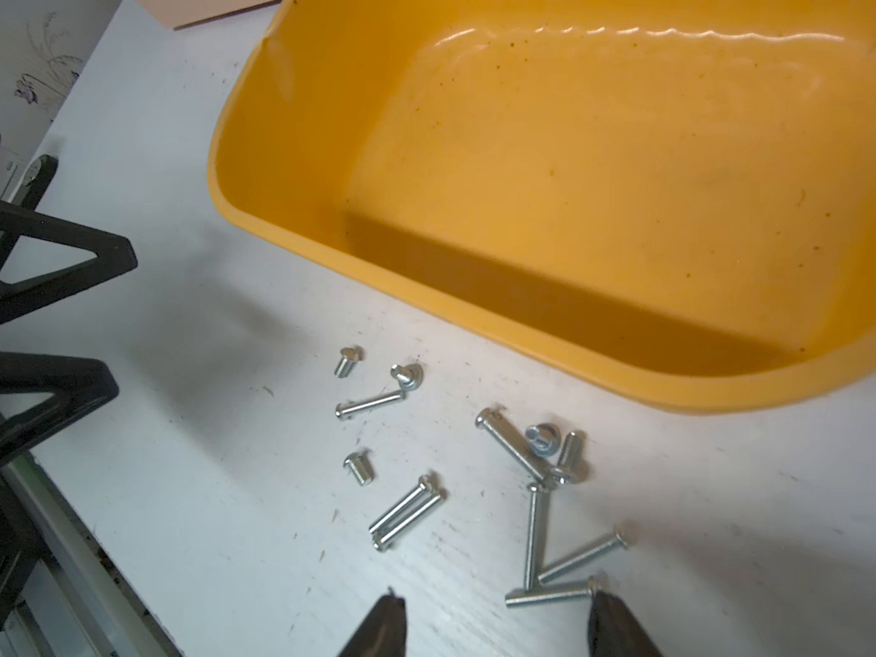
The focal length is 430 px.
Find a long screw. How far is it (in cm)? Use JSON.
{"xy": [489, 419], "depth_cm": 16.7}
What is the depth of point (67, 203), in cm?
37.9
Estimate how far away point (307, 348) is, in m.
0.214
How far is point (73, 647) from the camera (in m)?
0.224
